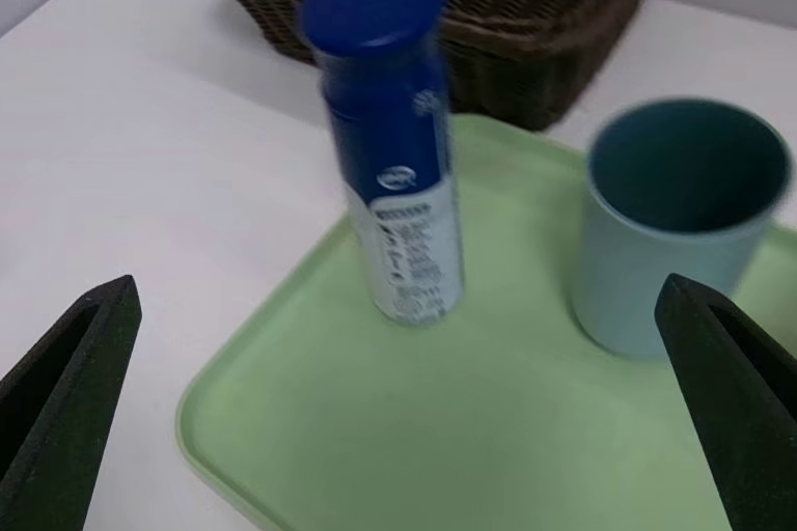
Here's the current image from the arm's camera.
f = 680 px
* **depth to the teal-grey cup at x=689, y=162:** 28.2 cm
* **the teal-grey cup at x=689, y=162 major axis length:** 11.4 cm
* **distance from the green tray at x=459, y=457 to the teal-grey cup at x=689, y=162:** 16.4 cm
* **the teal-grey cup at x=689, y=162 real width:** 6.9 cm
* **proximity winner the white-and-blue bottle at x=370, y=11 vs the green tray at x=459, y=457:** the white-and-blue bottle
